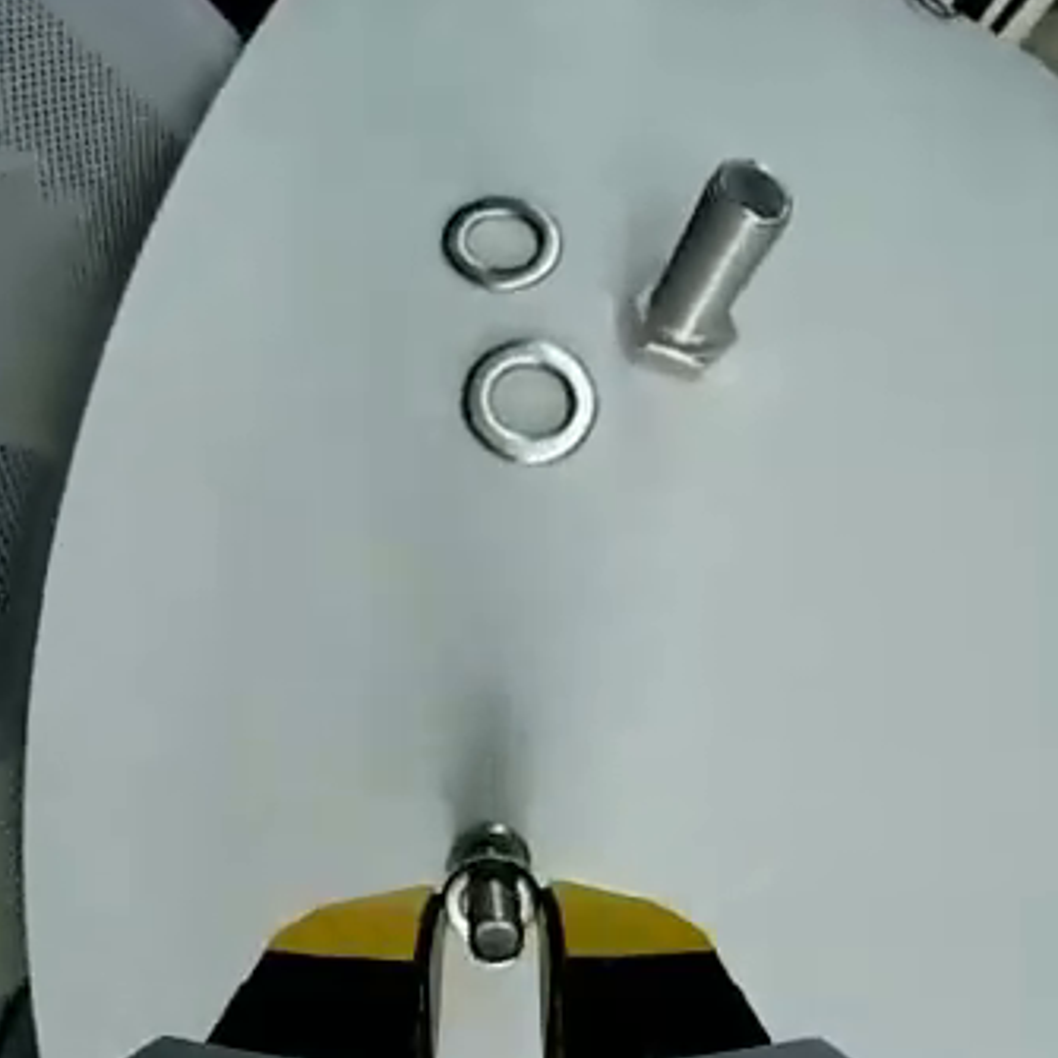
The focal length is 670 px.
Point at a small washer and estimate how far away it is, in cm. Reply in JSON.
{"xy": [522, 450], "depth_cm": 17.3}
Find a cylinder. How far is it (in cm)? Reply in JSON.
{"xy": [740, 216], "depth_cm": 11.4}
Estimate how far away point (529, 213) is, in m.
0.184
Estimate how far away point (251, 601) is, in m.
0.171
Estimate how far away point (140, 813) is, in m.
0.164
